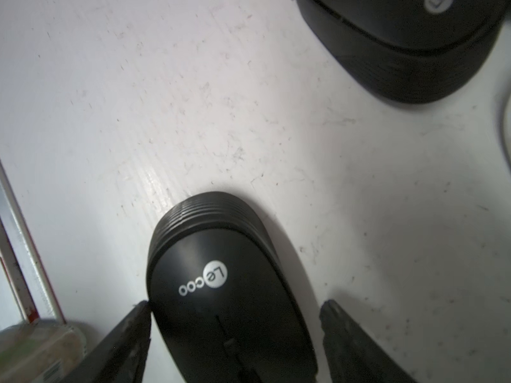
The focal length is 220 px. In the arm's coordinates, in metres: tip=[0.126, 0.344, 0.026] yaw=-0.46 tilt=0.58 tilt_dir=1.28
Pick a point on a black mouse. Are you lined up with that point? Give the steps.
Black mouse: pixel (231, 297)
Spot straight below the gripper: (238, 311)
Gap right in the picture ≈ -0.002 m
Gap up in the picture ≈ 0.010 m
Picture right, in the arm's axes = (cos(yaw), sin(yaw)) = (cos(-0.46), sin(-0.46)) = (0.896, -0.444)
Picture up, in the arm's axes = (-sin(yaw), cos(yaw)) = (0.444, 0.896)
Move = gap right × picture right + gap up × picture up = -0.002 × (0.896, -0.444) + 0.010 × (0.444, 0.896) = (0.003, 0.010) m
New position = tip + move = (0.126, 0.344) + (0.003, 0.010) = (0.129, 0.354) m
Length of the move = √(0.003² + 0.010²) = 0.010 m
Lined up (within 0.02 m)? 0.010 < 0.02, so yes
